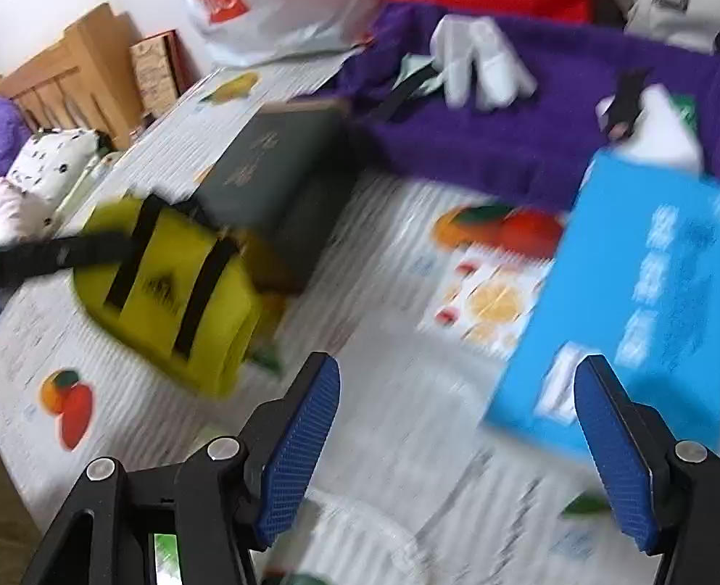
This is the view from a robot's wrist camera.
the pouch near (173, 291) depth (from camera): 20.5cm
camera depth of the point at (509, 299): 23.1cm
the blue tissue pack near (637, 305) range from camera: 14.5cm
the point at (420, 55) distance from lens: 40.2cm
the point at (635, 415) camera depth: 7.8cm
